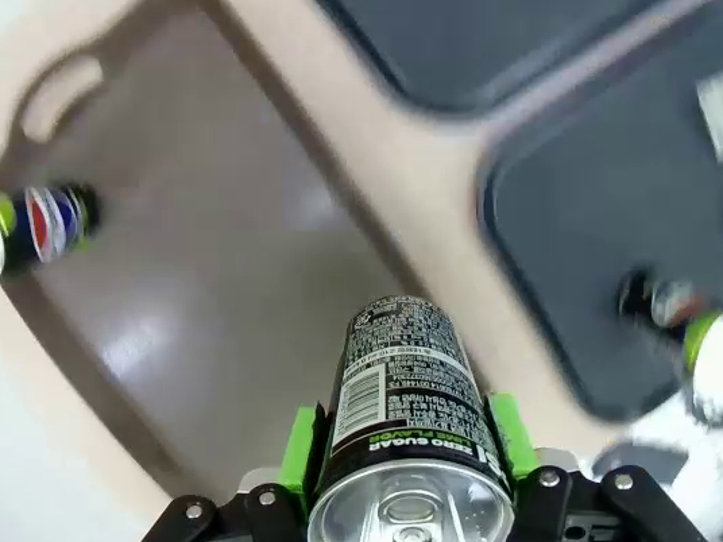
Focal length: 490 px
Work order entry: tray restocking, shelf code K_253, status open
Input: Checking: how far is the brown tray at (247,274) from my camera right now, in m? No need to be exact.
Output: The camera is 0.35 m from the brown tray at (247,274).
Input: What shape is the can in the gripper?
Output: A cylinder
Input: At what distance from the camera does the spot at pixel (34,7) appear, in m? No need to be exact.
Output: Depth: 0.29 m.
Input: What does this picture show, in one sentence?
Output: A gripper with green-padded fingers holds a black drink can above a light surface with several trays on it.
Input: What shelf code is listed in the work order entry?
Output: The shelf code listed is K_253.
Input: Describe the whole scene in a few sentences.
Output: Seen from above, a gripper is holding a black zero sugar can with its top toward the camera. A brownish tray lies on the left with another can near its edge, and two dark trays lie on the right. A blurry dark item and a green and white object are at the right side.
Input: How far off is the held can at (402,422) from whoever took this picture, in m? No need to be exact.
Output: Close to 0.12 m.
